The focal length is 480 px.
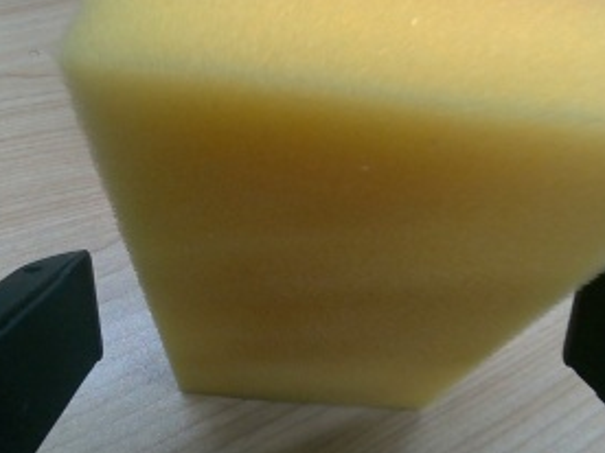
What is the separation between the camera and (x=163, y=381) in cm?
13.3

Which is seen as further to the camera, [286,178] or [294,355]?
[294,355]

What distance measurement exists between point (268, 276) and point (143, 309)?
8.4cm

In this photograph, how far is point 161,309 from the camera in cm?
8.6

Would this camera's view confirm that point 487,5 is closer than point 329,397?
Yes

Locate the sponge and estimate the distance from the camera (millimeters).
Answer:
(389, 187), 55 millimeters

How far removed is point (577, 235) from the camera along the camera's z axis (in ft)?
0.200

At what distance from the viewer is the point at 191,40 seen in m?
0.046

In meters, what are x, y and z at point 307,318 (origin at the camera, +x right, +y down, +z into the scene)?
(0.001, 0.017, 0.086)

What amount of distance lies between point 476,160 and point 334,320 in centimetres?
4.4

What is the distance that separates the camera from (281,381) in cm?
11.9

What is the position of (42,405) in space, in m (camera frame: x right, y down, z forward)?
(-0.041, 0.028, 0.071)

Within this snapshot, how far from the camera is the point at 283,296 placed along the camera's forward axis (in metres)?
0.079

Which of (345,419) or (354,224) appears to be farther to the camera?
(345,419)

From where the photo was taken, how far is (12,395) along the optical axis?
0.064 m

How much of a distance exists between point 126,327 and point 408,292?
9.7cm

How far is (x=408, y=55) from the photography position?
0.048m

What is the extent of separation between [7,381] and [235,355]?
0.049 meters
